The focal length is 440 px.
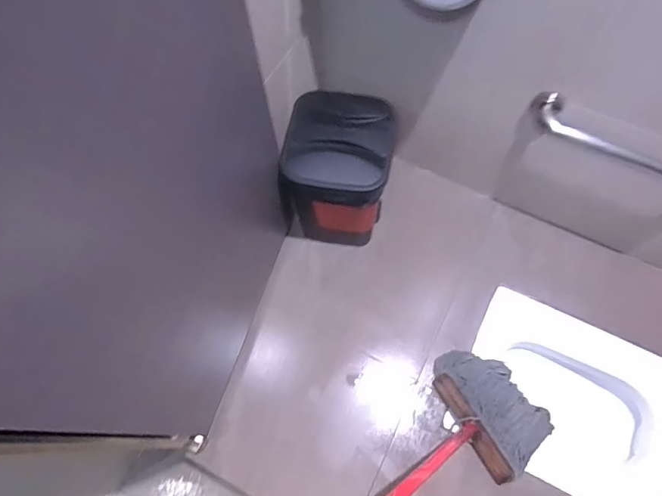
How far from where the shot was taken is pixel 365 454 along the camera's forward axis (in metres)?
1.05

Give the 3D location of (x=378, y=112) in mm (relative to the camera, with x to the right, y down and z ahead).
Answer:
(113, -318, 1031)

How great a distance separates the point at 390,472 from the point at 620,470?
58.4 centimetres

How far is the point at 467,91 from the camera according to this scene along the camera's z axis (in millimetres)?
1120

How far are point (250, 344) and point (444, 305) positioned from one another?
1.751ft

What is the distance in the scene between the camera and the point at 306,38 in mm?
1109

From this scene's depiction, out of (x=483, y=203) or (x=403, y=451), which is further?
(x=483, y=203)

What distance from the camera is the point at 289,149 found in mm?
1017

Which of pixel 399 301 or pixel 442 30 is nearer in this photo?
pixel 442 30

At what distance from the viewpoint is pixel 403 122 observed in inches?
47.30

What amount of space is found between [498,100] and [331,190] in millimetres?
514

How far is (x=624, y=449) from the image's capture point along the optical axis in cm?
109.4

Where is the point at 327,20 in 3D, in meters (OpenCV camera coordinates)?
(-0.006, -0.556, 1.082)

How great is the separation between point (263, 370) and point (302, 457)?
0.23 metres

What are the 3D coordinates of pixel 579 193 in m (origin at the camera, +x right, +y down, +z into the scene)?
(0.646, -0.142, 1.121)

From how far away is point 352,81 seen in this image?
118.1 centimetres

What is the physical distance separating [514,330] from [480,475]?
1.250ft

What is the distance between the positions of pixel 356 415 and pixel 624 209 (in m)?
0.86

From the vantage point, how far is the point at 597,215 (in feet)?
3.82

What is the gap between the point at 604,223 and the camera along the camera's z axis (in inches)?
46.42

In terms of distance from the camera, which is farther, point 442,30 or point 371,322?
point 371,322
